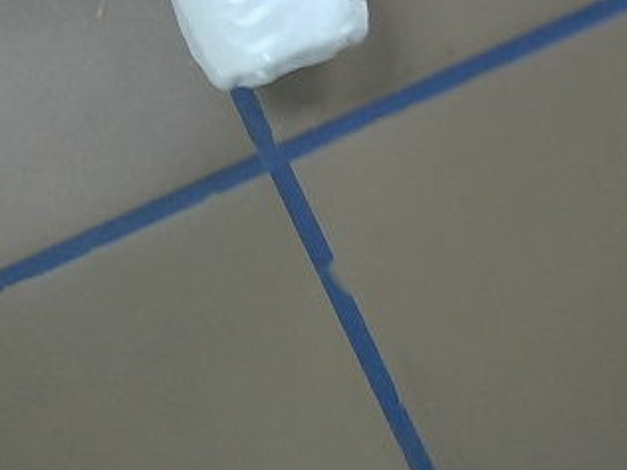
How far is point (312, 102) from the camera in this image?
0.41 m

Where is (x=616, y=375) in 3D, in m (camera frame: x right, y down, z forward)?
(0.139, 0.065, 0.419)

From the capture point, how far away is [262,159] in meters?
0.42

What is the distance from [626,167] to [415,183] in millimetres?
96

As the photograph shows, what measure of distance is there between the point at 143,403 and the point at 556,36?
9.84 inches

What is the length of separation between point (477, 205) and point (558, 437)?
0.11m

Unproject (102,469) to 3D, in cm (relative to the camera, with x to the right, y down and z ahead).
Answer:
(-9.5, 10.6, 43.2)

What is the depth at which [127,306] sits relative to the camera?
16.73 inches

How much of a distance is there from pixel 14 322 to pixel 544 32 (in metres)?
0.27

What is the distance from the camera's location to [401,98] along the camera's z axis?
0.41 m

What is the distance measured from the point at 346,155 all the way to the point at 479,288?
0.09 meters

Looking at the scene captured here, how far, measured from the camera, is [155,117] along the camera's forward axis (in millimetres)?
417

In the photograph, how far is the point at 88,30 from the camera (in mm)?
414

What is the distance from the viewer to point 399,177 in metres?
0.41

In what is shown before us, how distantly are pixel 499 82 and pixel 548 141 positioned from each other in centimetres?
3.5

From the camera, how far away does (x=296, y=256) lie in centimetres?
42.0

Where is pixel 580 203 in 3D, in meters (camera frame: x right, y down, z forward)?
(0.121, -0.014, 0.412)

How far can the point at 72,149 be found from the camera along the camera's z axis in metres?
0.42
